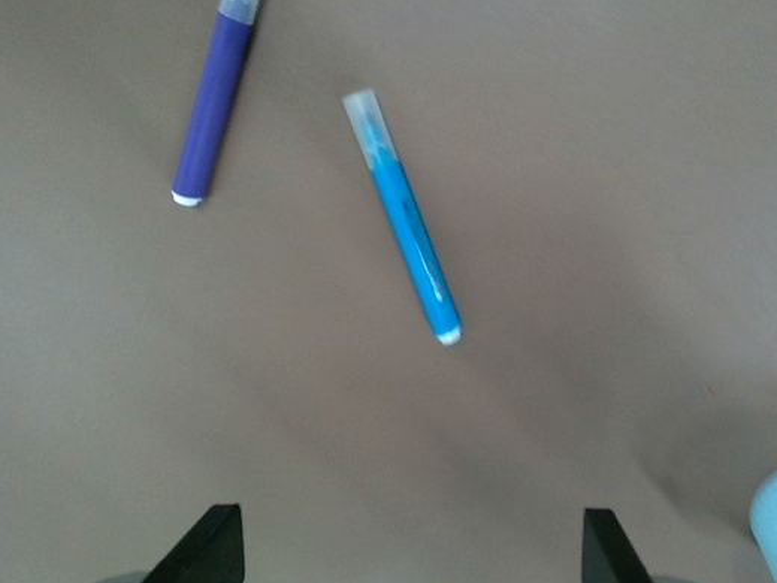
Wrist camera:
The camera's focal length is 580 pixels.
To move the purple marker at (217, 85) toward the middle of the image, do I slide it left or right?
Right.

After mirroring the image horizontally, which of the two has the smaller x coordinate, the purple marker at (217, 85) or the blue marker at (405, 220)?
The blue marker.

